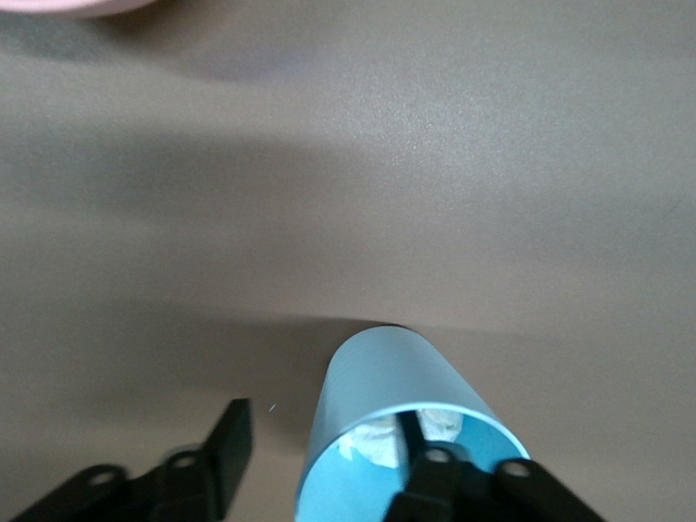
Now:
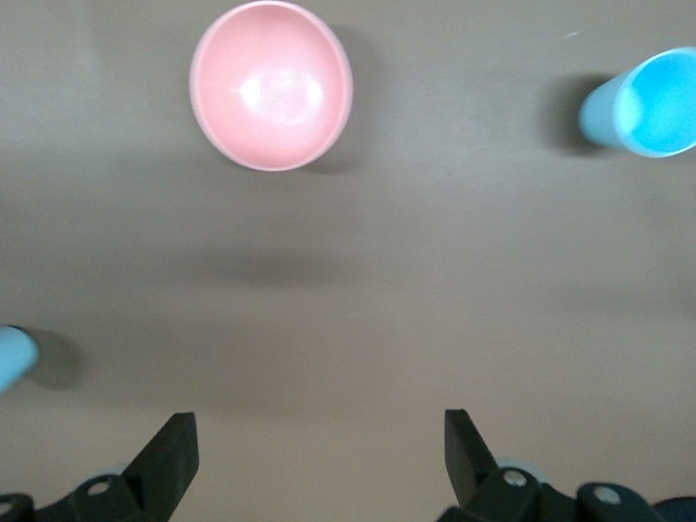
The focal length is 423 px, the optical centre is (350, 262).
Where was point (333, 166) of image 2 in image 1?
[219, 63]
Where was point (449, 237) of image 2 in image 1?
[484, 252]
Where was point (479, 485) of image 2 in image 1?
on the gripper
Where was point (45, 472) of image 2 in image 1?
out of view
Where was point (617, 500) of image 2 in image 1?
on the gripper
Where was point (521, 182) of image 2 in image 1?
[653, 135]
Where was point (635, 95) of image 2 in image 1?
out of view
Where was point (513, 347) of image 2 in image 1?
[587, 476]
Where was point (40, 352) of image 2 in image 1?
out of view
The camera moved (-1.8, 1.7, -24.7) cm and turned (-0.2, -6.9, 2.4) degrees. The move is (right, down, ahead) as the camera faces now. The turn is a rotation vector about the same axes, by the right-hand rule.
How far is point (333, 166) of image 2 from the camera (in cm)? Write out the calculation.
Same point in image 1: (219, 63)
Lens distortion: small
Without the rotation = (219, 63) rotated by (0.2, 6.9, -2.4) degrees = (265, 72)
Disparity in y = 72 - 166 = -94 px
Pixels from centre = 72 - 262 = -190 px
Depth = (focal length × move down - pixels from centre × move ahead) / disparity = (423 × 1.7 - (-190) × (-24.7)) / (-94) = (719.1 - 4693) / (-94) = -3973.9 / (-94) = 42.3 cm
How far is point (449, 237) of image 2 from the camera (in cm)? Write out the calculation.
Same point in image 1: (484, 252)
Lens distortion: small
Without the rotation = (484, 252) rotated by (0.2, 6.9, -2.4) degrees = (542, 243)
Disparity in x = 542 - 449 = 93 px
Pixels from centre = 542 - 350 = 192 px
Depth = (focal length × move right - pixels from centre × move ahead) / disparity = (423 × (-1.8) - 192 × (-24.7)) / 93 = (-761.4 - (-4742.4)) / 93 = 3981 / 93 = 42.8 cm
